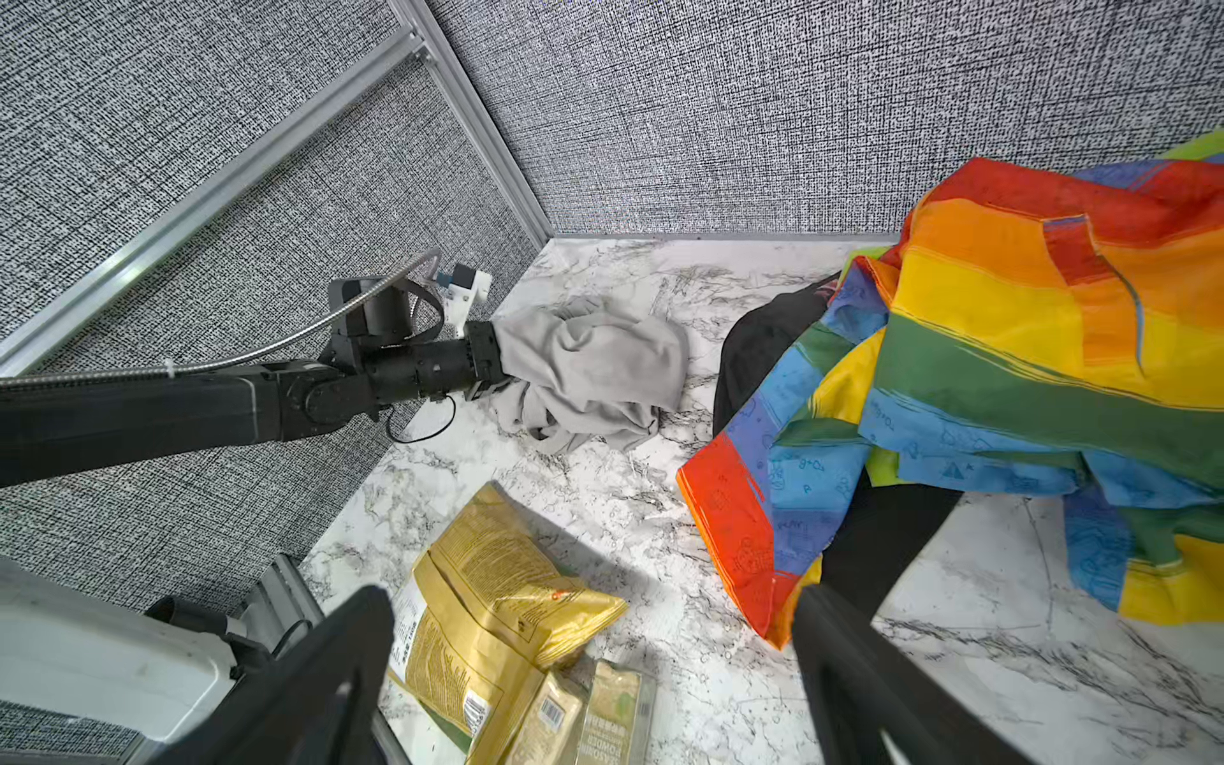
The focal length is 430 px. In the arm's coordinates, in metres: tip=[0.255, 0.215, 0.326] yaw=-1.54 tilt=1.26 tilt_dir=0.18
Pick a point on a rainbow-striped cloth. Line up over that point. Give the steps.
Rainbow-striped cloth: at (1013, 354)
Going straight down, the gripper lands at: (779, 740)
Offset right in the picture ≈ 0.217 m
Offset up in the picture ≈ 0.171 m
Picture right, in the arm's axes = (cos(yaw), sin(yaw)) = (cos(-1.54), sin(-1.54)) = (0.031, -1.000)
Picture up, in the arm's axes = (-sin(yaw), cos(yaw)) = (1.000, 0.031)
Move = offset right · picture right + offset up · picture up = 0.217 · (0.031, -1.000) + 0.171 · (1.000, 0.031) = (0.178, -0.212) m
New position = tip + move = (0.255, 0.215) + (0.178, -0.212) = (0.433, 0.003) m
Distance to move = √(0.178² + (-0.212)²) = 0.277 m
Lined up already (within 0.02 m)? 0.277 ≥ 0.02, so no
